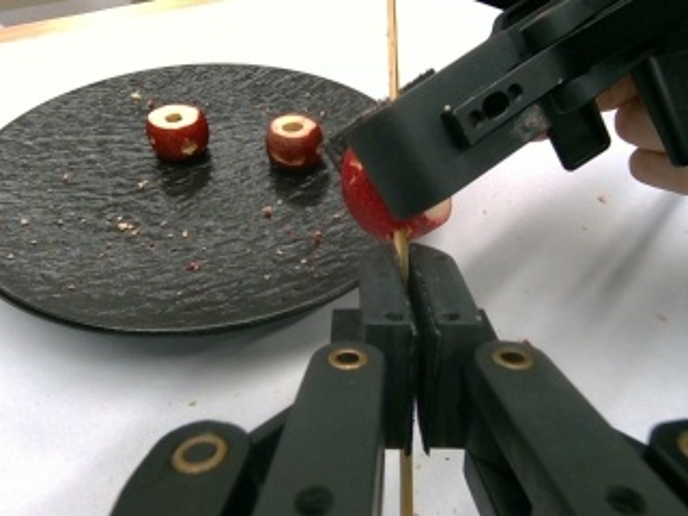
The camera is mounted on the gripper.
the black slate plate seen at (115,216) distance to camera ... 8.2 in
how much farther point (295,222) is than point (104,480) ... 2.8 in
which farther point (368,127) vs point (26,63) ... point (26,63)
more distant of point (9,134) / point (446,56) ... point (446,56)
point (190,222) depth estimate ... 8.2 in
